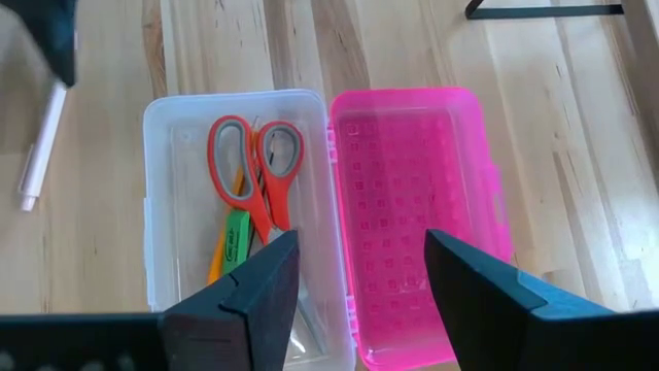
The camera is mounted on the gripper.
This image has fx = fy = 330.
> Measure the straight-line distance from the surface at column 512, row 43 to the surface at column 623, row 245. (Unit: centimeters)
I get 23.7 cm.
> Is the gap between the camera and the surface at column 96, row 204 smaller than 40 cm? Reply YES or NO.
YES
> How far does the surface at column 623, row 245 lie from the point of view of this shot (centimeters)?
Depth: 33.7 cm.
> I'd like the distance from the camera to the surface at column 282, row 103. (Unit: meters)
The depth is 0.274 m.
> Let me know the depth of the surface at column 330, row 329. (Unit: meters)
It's about 0.270 m away.
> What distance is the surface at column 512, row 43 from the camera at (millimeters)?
Somewhere near 355 mm.
